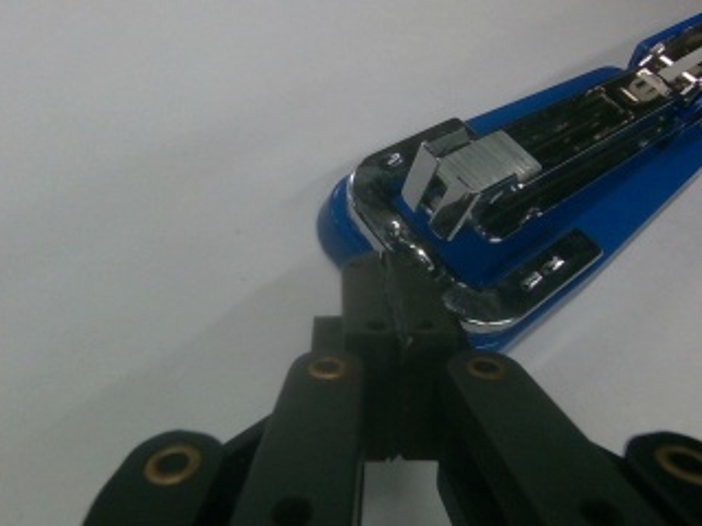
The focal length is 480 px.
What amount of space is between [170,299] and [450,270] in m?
0.063

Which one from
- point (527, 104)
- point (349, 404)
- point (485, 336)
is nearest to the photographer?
point (349, 404)

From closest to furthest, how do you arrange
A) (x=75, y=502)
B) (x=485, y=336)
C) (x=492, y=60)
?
(x=75, y=502), (x=485, y=336), (x=492, y=60)

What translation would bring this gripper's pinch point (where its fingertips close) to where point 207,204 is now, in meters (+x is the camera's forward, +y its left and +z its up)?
(0.009, 0.043, 0.023)

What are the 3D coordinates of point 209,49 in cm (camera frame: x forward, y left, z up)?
(15.4, 4.6, 7.0)

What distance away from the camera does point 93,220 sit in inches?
4.48

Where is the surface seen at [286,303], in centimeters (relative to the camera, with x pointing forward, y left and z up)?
(11.2, 1.5, -1.0)

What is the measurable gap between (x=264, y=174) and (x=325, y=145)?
2.2cm

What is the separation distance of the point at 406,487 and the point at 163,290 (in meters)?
0.068

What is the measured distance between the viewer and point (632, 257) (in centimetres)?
14.0

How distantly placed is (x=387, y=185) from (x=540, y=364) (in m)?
0.057

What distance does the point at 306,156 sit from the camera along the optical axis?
137mm

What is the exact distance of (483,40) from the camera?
185mm

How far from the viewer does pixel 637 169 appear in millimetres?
143

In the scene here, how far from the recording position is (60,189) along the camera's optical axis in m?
0.116

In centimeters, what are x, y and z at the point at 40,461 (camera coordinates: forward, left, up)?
(8.6, 5.8, -3.7)

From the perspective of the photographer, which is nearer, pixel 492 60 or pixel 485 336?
pixel 485 336

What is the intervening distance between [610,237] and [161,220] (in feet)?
0.387

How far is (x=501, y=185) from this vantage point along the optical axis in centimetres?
9.6

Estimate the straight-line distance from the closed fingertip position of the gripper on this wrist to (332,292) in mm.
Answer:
10

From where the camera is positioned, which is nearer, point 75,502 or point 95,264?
point 75,502

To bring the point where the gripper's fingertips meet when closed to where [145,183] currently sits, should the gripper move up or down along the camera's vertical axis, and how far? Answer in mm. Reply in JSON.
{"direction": "up", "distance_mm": 28}

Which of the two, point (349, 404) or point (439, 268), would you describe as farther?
point (439, 268)

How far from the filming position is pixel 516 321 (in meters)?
0.105

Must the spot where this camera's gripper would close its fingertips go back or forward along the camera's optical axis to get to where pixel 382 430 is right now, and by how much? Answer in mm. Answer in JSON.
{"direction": "back", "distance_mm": 38}

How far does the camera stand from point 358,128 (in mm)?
147
